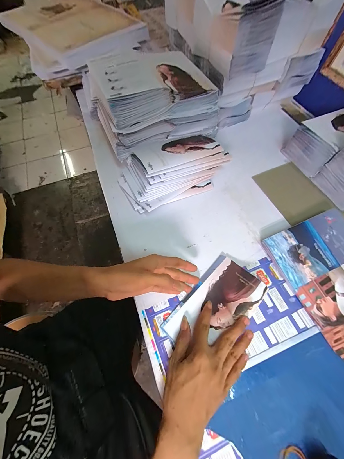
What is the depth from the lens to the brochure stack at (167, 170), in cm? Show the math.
Edge pixels: (123, 192), (228, 153)
Real span across the view ≈ 25.2 cm
Span in the image = sqrt((228 - 123)^2 + (192 - 153)^2) = 112 px
Focal length ≈ 190 px
Distance from the camera = focal length * real span / span in the image = 190 * 25.2 / 112 = 42.8 cm
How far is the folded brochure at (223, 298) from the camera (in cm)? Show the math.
Edge pixels: (239, 265), (173, 343)
Real span across the view ≈ 17.6 cm
Span in the image = sqrt((239 - 173)^2 + (343 - 265)^2) = 102 px
Distance from the camera = focal length * real span / span in the image = 190 * 17.6 / 102 = 32.8 cm
